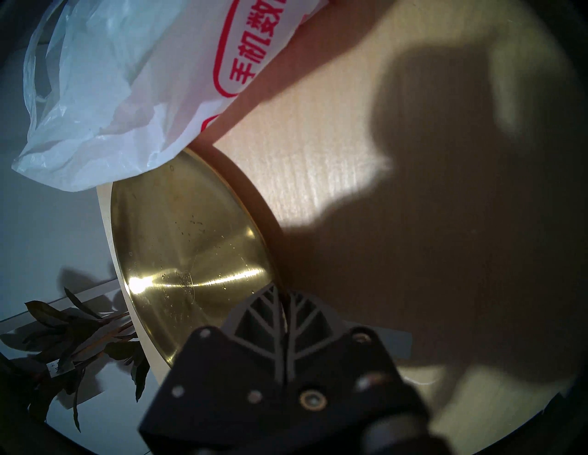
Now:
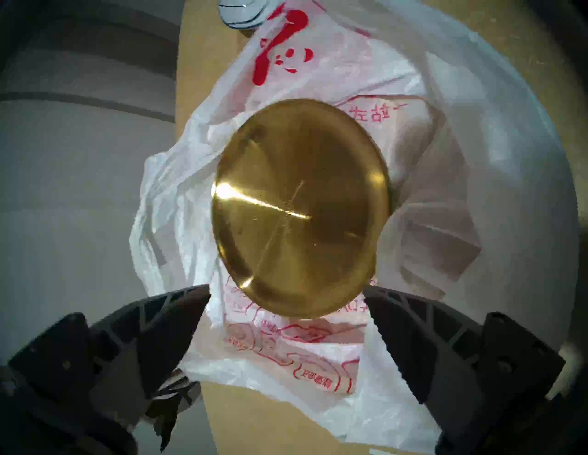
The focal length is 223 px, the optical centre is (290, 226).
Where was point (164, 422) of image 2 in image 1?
[137, 366]
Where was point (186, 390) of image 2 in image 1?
hidden
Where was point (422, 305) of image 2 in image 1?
on the gripper
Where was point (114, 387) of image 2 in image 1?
on the gripper
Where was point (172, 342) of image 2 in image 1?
on the gripper
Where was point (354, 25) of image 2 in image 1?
out of view
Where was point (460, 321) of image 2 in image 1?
on the gripper
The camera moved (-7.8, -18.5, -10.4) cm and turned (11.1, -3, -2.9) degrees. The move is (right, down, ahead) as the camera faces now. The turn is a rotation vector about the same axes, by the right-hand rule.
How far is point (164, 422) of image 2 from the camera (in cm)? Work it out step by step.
In image 1: (137, 366)
Lens distortion: too large to triangulate
Depth by eye: about 86.5 cm
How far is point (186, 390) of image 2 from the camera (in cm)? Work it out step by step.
In image 1: hidden, so can't triangulate
Depth by eye: about 106.0 cm
